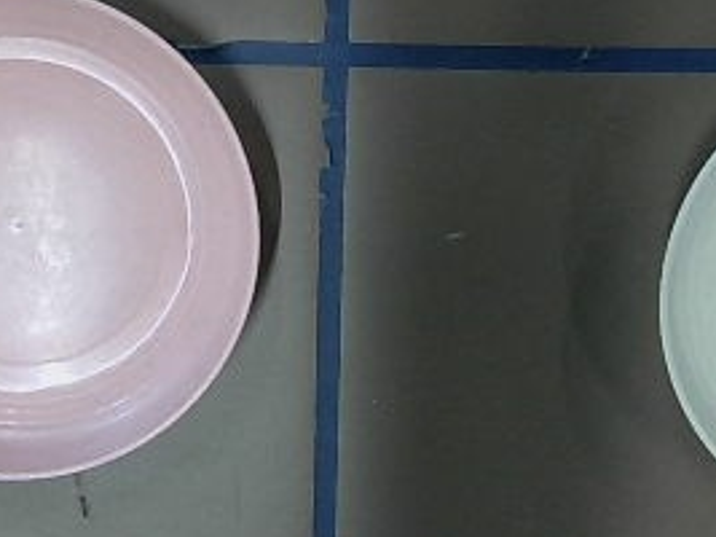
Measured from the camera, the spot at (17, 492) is 21.4 inches away.
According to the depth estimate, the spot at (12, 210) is 20.1 inches from the camera.
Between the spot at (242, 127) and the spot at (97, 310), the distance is 3.8 inches.
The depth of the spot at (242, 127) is 20.1 inches.
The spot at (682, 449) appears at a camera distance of 21.4 inches.
